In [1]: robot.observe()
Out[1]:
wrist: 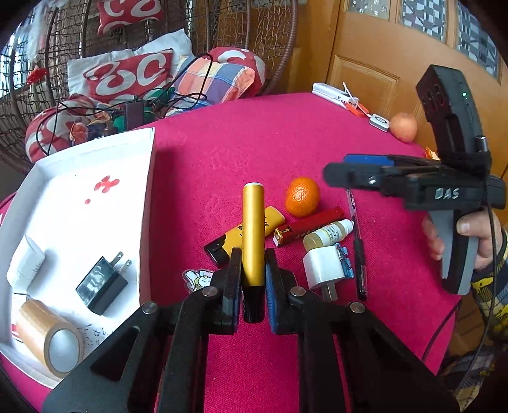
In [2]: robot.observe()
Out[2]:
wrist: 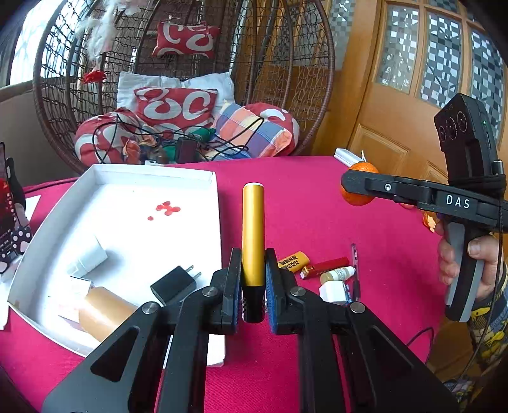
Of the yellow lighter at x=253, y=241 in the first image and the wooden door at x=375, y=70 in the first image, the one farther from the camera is the wooden door.
